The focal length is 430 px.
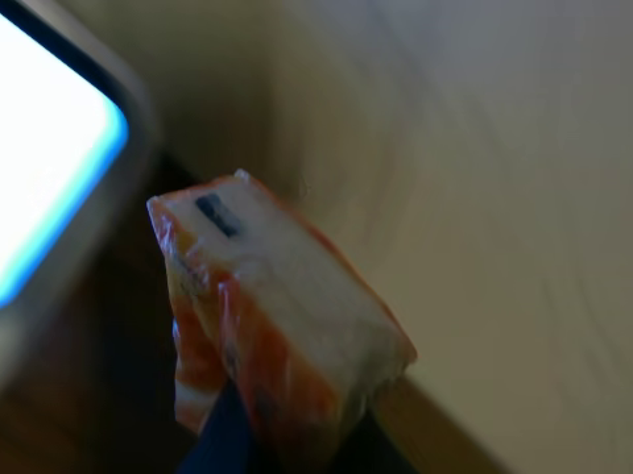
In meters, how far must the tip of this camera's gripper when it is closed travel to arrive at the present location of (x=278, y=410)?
0.027

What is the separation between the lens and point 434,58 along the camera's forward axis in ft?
0.469

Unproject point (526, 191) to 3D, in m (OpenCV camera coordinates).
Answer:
(0.080, -0.018, 0.172)

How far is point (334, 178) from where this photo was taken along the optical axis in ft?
0.665

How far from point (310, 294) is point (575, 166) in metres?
0.127

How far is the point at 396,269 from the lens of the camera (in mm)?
237

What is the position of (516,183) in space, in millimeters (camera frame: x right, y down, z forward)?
(76, -20, 170)

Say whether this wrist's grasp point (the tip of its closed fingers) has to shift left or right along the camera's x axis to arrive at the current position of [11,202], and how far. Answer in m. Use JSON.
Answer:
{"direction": "left", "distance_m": 0.074}

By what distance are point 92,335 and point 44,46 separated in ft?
0.423

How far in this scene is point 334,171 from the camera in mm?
200

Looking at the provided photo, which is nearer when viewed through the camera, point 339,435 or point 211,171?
point 339,435

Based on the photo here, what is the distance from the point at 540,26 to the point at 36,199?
0.152 metres

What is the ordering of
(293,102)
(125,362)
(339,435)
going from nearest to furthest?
(339,435) < (293,102) < (125,362)

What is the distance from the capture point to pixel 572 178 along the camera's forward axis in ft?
0.529

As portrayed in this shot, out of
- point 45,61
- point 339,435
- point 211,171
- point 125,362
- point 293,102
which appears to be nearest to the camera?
point 339,435

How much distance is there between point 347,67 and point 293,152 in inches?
2.06

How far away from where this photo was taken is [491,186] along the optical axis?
0.572ft

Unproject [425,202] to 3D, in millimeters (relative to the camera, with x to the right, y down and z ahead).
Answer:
(48, -15, 195)

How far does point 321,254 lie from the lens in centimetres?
8.4

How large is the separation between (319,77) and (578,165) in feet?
0.318

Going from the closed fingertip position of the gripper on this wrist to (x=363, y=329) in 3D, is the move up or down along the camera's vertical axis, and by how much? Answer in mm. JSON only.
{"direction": "up", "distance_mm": 19}

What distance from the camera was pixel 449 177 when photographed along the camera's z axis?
179 millimetres

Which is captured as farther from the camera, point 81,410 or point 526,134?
point 81,410

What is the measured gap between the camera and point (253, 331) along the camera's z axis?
0.071m

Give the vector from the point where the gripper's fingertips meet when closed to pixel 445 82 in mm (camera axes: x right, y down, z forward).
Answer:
(52, -87, 54)

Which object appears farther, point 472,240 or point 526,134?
point 472,240
